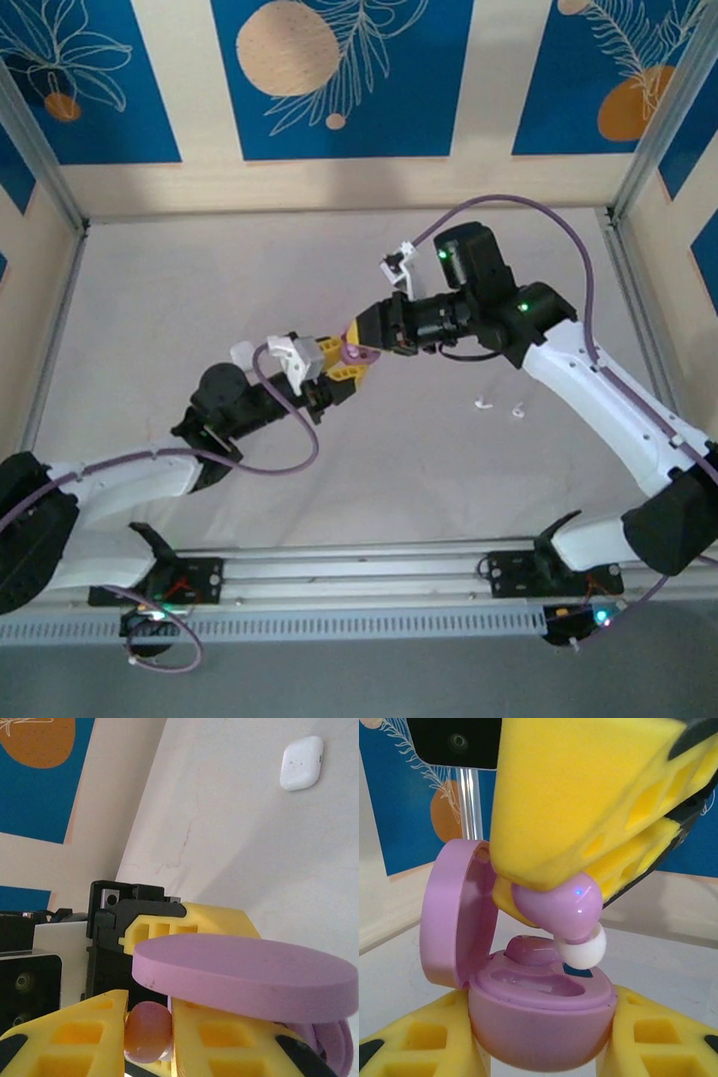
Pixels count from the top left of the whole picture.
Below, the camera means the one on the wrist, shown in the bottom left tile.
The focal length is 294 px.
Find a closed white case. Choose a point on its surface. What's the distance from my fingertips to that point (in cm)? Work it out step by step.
Where the fingertips would meet: at (149, 1002), depth ≈ 9.4 cm
Closed white case: at (300, 763), depth ≈ 34.2 cm
Forward = object depth − fingertip depth = 34.2 − 9.4 = 24.8 cm
Right of the fingertips ≈ 18.2 cm
Down from the fingertips ≈ -19.1 cm
Distance = √(forward² + right² + down²) = √(24.8² + 18.2² + (-19.1)²) = 36.2 cm
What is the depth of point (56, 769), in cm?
60.9
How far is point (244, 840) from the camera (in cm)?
42.1
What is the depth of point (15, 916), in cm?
13.2
